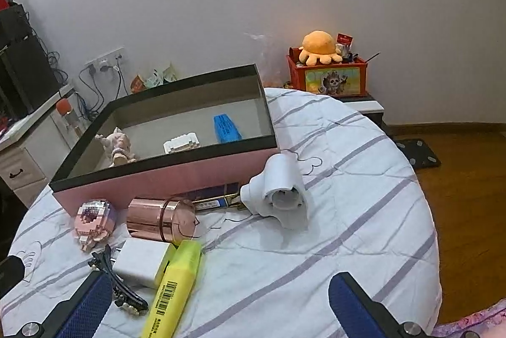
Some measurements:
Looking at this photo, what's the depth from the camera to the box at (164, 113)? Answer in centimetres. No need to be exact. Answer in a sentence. The camera is separated from the box at (164, 113) by 45 centimetres.
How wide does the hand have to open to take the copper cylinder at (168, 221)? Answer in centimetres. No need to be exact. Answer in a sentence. Edge to edge, the copper cylinder at (168, 221) spans 4 centimetres.
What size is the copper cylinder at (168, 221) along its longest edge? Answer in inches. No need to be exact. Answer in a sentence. Judging from the image, the copper cylinder at (168, 221) is about 3 inches long.
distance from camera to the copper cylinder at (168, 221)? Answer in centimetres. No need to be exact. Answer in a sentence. Seen from the camera, the copper cylinder at (168, 221) lies at a depth of 22 centimetres.
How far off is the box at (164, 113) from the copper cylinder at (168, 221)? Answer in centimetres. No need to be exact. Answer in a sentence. The segment joining the copper cylinder at (168, 221) and the box at (164, 113) has a length of 30 centimetres.
